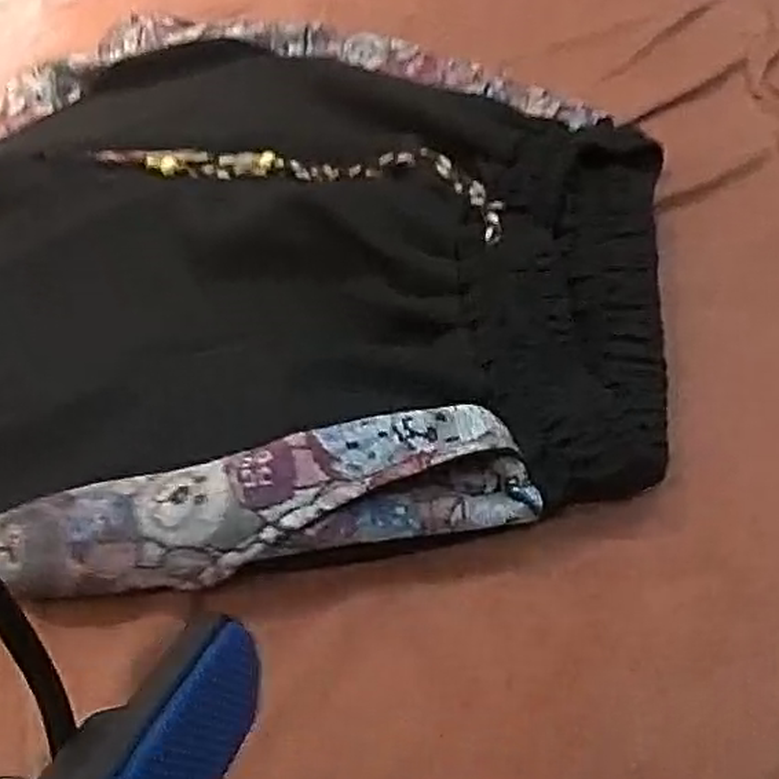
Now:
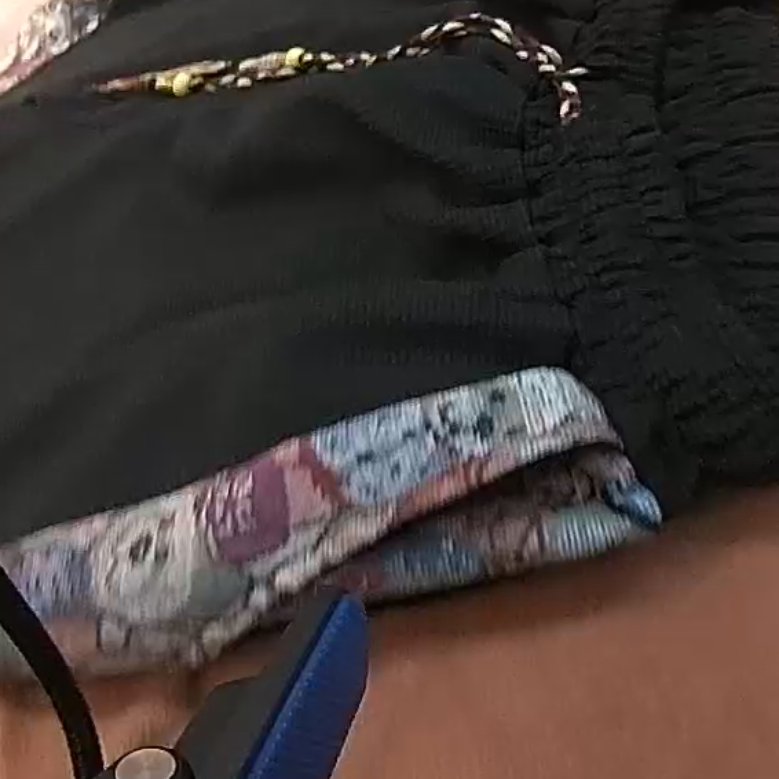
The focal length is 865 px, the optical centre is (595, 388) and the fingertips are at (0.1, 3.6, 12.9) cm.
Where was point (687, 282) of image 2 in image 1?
[568, 362]
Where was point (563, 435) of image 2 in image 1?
[484, 443]
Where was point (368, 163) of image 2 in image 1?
[336, 254]
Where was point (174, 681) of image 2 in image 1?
[186, 597]
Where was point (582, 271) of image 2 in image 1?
[496, 347]
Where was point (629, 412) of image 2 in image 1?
[524, 438]
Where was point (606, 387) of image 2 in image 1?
[510, 420]
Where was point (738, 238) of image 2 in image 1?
[605, 337]
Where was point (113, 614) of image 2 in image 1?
[154, 539]
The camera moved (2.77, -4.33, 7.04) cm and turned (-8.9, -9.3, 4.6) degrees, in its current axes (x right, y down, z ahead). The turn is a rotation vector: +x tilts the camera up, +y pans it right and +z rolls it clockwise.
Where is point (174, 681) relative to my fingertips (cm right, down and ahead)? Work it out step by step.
Match in image 1: (186, 597)
Lens distortion: large, but it mostly cancels out here
Corrected for the turn = (186, 597) rotated by (8.9, 9.3, -4.6) degrees = (366, 475)
Parallax in y = 475 - 681 = -206 px
Pixels from centre = 475 - 388 = 87 px
Depth = (focal length × move down - pixels from centre × move ahead) / parallax = (865 × (-4.33) - 87 × 7.04) / (-206) = (-3745.45 - 612.48) / (-206) = -4357.93 / (-206) = 21.2 cm
Right of the camera ≈ -11.8 cm
Down from the camera ≈ 8.2 cm
Offset = (right, down, depth) - fingertips = (-11.8, 8.2, 21.2) - (0.1, 3.6, 12.9) = (-11.9, 4.6, 8.3) cm
Would closing now pinch that exact spot? no
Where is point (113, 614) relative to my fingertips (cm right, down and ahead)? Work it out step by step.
Match in image 1: (154, 539)
Lens distortion: large, but it mostly cancels out here
Corrected for the turn = (154, 539) rotated by (8.9, 9.3, -4.6) degrees = (331, 424)
Parallax in x = 331 - 113 = 218 px
Pixels from centre = 331 - 595 = -264 px
Depth = (focal length × move right - pixels from centre × move ahead) / parallax = (865 × 2.77 - (-264) × 7.04) / 218 = (2396.05 - (-1858.56)) / 218 = 4254.61 / 218 = 19.5 cm
Right of the camera ≈ -12.6 cm
Down from the camera ≈ 5.9 cm
Offset = (right, down, depth) - fingertips = (-12.6, 5.9, 19.5) - (0.1, 3.6, 12.9) = (-12.7, 2.3, 6.6) cm
Would closing now pinch that exact spot? no
